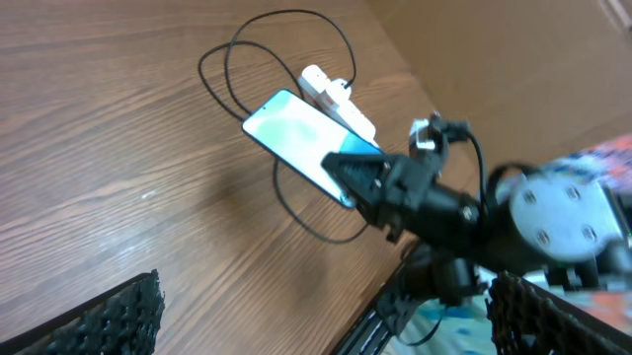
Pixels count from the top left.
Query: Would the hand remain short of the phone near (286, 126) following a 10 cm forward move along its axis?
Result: Yes
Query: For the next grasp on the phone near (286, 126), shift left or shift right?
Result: From what I can see, left.
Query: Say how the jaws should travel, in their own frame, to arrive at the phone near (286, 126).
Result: Go 3.3 cm left, 3.3 cm down and 27.4 cm forward.
